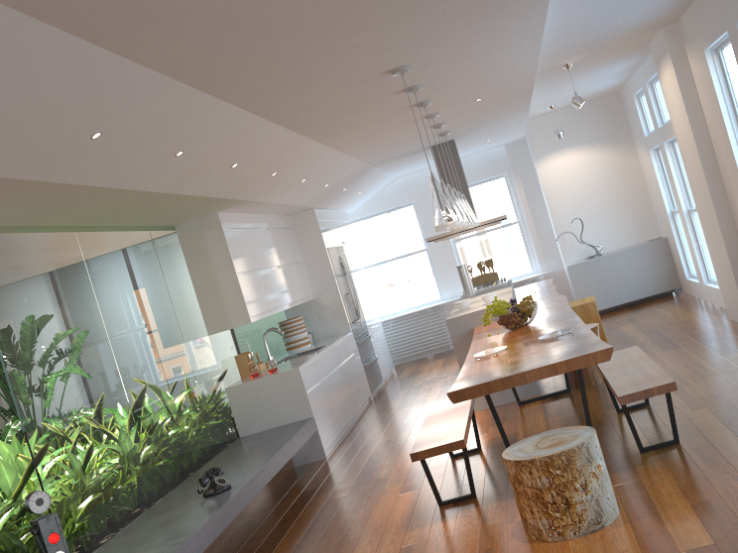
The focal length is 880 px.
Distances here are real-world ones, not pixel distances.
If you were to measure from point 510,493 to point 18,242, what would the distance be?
316 cm

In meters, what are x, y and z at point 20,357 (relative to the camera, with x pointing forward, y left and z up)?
(4.87, 1.88, -0.44)

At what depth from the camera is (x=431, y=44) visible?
4.82m

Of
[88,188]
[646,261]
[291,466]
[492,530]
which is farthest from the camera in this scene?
[646,261]

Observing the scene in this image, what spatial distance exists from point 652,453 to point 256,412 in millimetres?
3740

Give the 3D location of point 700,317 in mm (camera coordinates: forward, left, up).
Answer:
(8697, -3348, -416)

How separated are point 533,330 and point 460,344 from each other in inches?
59.3

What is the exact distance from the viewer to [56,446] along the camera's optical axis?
195 inches

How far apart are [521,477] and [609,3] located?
3.51 metres

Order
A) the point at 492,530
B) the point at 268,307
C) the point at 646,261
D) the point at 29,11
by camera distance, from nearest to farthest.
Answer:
the point at 29,11 → the point at 492,530 → the point at 268,307 → the point at 646,261

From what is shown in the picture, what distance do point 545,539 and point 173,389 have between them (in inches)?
137

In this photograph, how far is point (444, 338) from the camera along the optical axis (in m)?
12.3

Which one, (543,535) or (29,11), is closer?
(29,11)

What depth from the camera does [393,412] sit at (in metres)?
8.70

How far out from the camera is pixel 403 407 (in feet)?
28.9

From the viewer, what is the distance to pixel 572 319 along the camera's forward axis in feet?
19.6

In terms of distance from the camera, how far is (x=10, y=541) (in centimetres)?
459

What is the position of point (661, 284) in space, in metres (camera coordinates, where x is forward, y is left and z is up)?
(10.95, -3.70, -0.11)

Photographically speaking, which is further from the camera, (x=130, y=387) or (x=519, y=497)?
(x=130, y=387)

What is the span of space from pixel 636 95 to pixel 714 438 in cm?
659

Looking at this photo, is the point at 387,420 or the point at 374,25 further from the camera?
the point at 387,420

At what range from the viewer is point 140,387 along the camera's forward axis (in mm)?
6118

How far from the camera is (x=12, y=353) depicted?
481 cm
